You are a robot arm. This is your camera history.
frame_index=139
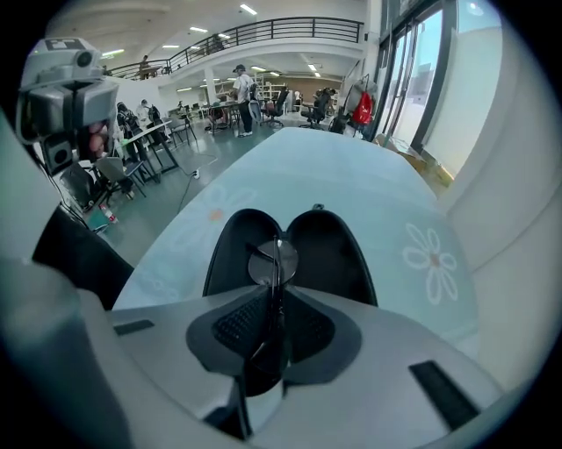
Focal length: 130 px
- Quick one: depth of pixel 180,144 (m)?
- 2.41 meters
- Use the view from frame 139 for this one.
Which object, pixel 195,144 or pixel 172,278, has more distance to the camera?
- pixel 195,144
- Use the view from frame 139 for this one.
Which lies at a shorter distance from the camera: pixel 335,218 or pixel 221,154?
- pixel 335,218
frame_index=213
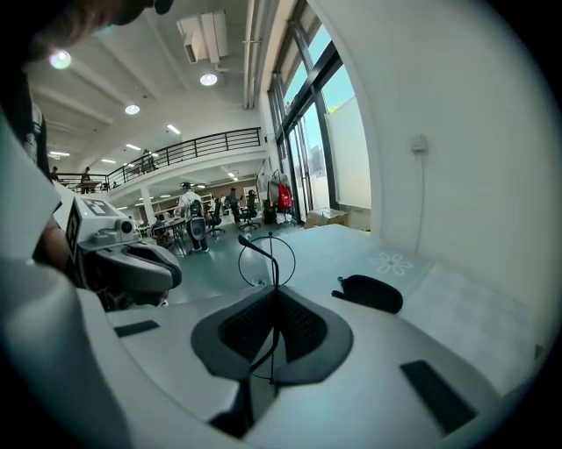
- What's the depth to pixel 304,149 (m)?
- 2.34 meters
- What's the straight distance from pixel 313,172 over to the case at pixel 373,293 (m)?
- 2.25 meters
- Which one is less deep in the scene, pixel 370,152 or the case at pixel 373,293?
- the case at pixel 373,293
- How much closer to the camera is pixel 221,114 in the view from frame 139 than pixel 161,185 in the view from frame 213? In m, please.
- 0.95 meters
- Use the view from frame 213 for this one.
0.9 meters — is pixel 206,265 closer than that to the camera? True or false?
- false
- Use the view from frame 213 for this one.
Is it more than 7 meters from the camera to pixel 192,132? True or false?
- false
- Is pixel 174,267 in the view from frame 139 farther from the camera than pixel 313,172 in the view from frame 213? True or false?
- false
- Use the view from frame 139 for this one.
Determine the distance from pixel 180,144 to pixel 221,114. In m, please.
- 1.35 meters
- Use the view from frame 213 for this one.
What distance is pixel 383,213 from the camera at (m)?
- 0.80 meters
